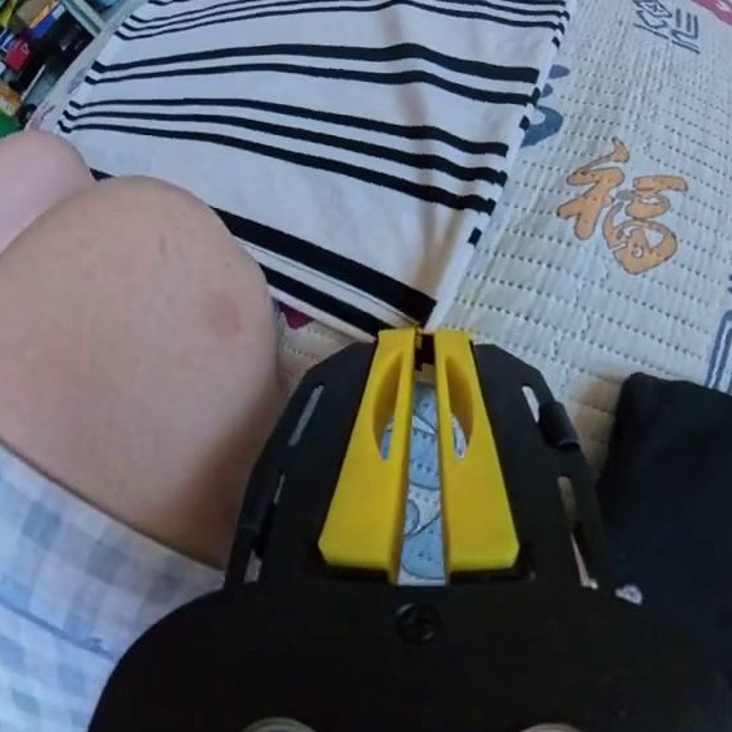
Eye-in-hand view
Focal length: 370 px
The camera is separated from the spot at column 272, row 259 by 19cm.
The additional distance from the camera to the spot at column 416, row 61, beyond the spot at column 680, row 135, is 5cm.
From the viewpoint of this photo, the spot at column 706, row 121 is 11cm away.
Measured in 3D, the distance from the spot at column 680, row 135 to the spot at column 272, row 259 is 23cm.
The camera sees the spot at column 509, row 213 at a depth of 15cm.
Between the spot at column 603, row 183 and the spot at column 416, row 61, the distance is 13cm.
